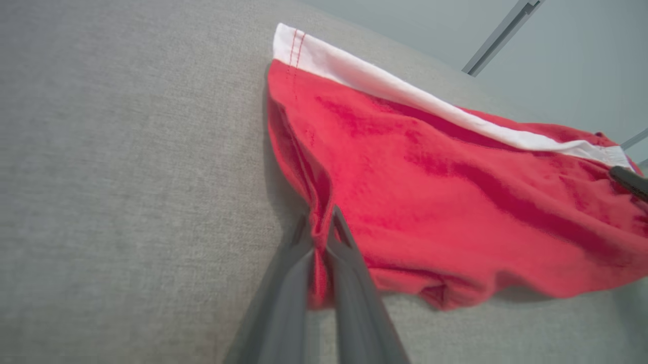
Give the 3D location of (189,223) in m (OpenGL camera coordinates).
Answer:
(-0.054, -0.019, -0.102)

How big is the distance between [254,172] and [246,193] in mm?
12

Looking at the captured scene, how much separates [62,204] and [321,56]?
150 millimetres

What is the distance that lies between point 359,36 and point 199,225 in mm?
266

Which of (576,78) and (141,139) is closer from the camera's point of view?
(141,139)

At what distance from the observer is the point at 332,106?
0.513 ft

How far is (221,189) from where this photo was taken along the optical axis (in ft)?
0.376

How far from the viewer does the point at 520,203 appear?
15.9cm

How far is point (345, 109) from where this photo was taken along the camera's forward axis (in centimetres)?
15.7

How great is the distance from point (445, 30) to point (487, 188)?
25.89 inches

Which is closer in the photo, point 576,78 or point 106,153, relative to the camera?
point 106,153

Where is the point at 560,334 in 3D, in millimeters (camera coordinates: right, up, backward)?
(155, -103, -153)

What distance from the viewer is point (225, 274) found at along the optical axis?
0.323 ft

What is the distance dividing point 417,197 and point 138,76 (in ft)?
0.544

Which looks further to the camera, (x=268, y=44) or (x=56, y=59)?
(x=268, y=44)

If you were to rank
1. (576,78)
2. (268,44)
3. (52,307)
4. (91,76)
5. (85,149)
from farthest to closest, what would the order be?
1. (576,78)
2. (268,44)
3. (91,76)
4. (85,149)
5. (52,307)

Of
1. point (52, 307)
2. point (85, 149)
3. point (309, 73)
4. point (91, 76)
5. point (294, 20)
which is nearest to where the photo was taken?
point (52, 307)

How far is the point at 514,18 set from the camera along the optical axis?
625 millimetres

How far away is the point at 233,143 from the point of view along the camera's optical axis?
131 mm

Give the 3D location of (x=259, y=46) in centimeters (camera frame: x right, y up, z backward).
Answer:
(-4.8, 10.1, -19.3)

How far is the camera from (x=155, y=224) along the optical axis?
0.097 metres

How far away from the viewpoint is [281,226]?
0.382 ft

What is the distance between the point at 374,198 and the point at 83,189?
0.125 meters
